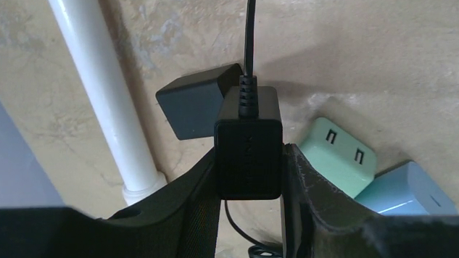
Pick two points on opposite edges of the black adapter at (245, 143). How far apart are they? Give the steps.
True span ≈ 2.5 cm
Edges: (214, 143), (282, 143)
Apparent span = 282 - 214 = 68 px
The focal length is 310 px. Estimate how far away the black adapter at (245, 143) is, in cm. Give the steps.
Distance = focal length * true span / apparent span = 310 * 2.5 / 68 = 11.4 cm
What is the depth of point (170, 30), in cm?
19.1
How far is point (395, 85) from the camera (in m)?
0.153
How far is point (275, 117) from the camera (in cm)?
11.9
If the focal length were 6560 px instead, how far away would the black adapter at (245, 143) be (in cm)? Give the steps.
Distance = focal length * true span / apparent span = 6560 * 2.5 / 68 = 241.2 cm
